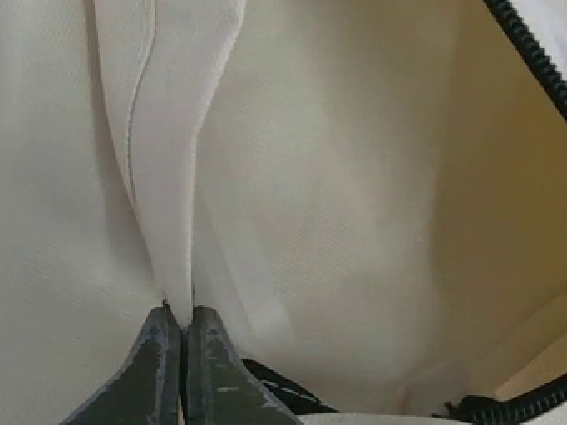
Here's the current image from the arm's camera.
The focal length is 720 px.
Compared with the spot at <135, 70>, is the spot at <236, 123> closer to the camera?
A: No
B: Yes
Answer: A
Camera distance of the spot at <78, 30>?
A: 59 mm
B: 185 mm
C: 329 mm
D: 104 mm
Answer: B
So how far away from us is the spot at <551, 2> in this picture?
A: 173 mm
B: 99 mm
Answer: A
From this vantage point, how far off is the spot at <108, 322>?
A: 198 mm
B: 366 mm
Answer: A
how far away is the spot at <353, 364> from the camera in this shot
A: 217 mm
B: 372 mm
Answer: A
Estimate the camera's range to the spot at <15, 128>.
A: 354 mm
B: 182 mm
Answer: B
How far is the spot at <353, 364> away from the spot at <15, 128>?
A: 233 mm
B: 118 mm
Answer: B
